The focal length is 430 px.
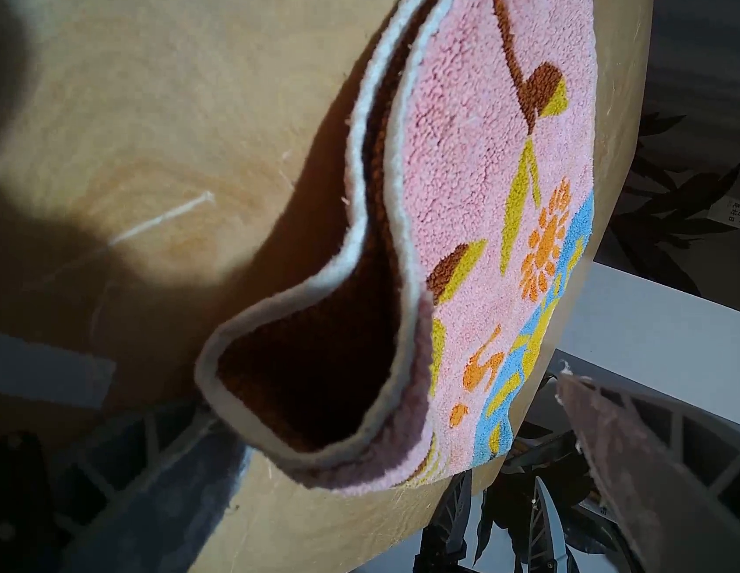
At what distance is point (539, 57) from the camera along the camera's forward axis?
166mm

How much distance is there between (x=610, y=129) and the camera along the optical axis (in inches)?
15.75

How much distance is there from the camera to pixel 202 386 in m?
0.08

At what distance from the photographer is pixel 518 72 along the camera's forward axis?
156mm

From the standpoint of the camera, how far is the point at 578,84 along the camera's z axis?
0.21 metres

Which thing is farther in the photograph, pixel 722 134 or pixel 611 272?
pixel 722 134

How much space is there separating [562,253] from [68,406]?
33.2cm

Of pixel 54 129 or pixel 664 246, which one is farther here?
pixel 664 246

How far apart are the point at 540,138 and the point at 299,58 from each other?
0.505 ft

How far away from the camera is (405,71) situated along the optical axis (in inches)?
4.25

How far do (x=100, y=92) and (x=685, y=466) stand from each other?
0.381 feet

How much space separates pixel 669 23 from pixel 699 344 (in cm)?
76.9

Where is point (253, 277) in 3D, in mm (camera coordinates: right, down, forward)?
(-29, -2, 107)

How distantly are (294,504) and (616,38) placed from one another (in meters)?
0.39

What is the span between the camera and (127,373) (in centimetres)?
8.9

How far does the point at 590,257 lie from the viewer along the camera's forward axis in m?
0.61

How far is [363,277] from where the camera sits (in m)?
0.11

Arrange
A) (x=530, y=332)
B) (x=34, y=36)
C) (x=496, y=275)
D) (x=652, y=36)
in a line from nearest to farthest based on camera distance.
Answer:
1. (x=34, y=36)
2. (x=496, y=275)
3. (x=530, y=332)
4. (x=652, y=36)

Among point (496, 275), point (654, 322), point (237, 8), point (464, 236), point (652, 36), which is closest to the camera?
point (237, 8)

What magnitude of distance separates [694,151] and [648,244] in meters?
0.37

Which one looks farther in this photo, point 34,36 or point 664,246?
point 664,246

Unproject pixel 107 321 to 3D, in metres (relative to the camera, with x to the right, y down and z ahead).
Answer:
(-0.050, 0.007, 0.081)

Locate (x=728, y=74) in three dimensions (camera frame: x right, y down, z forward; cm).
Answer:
(89.5, -53.4, 85.4)
